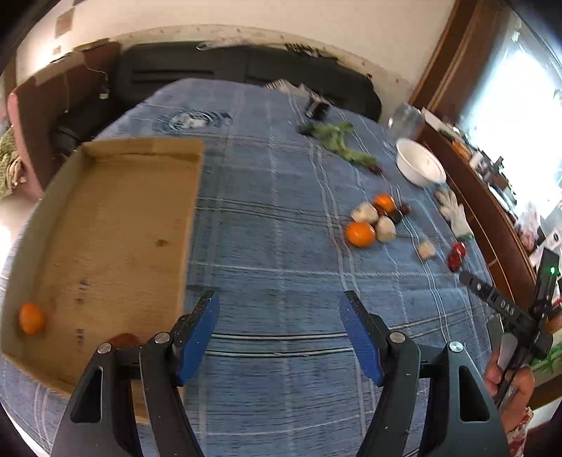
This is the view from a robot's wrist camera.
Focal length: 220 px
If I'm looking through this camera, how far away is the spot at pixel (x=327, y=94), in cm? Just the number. 108.2
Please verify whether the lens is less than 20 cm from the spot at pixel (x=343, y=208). no
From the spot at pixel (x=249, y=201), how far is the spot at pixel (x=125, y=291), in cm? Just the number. 17.3
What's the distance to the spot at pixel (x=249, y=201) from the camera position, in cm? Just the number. 25.9
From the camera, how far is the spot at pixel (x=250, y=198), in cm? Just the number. 26.2
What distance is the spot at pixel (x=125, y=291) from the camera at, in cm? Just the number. 15.2
